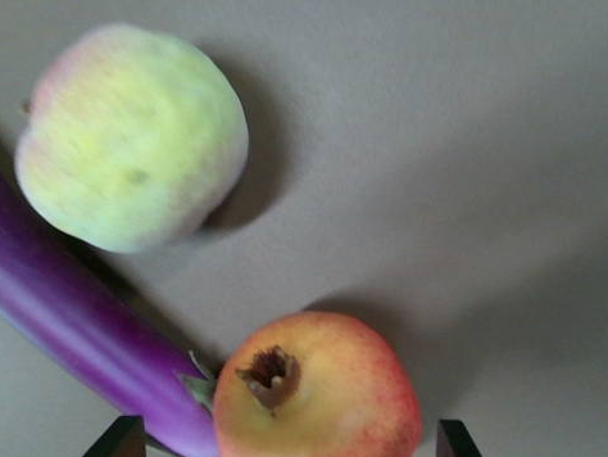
The spot at pixel x=418, y=10 closer than 0.1 m to the lens?
A) Yes B) No
Answer:
B) No
The spot at pixel x=482, y=62 closer than 0.09 m to the lens?
A) No B) Yes
Answer:
A) No
The spot at pixel x=566, y=283 closer than 0.12 m to the lens?
A) No B) Yes
Answer:
A) No
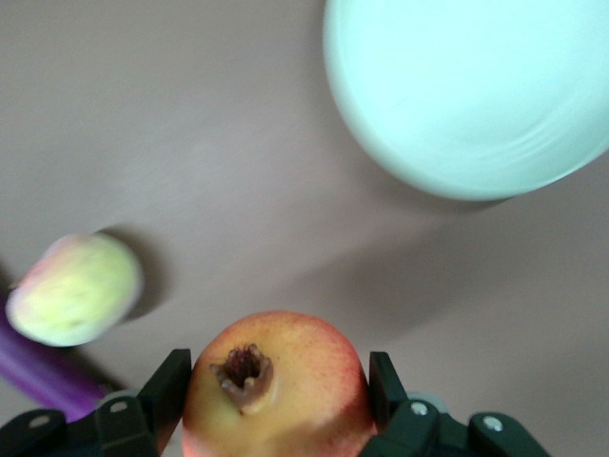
The spot at pixel x=412, y=114 closer than 0.47 m to the lens?
A) Yes B) No
Answer:
A) Yes
The spot at pixel x=99, y=208 closer than 0.73 m to the lens?
A) No B) Yes
Answer:
B) Yes
The spot at pixel x=540, y=222 closer than 0.7 m to the lens?
A) No B) Yes
Answer:
B) Yes
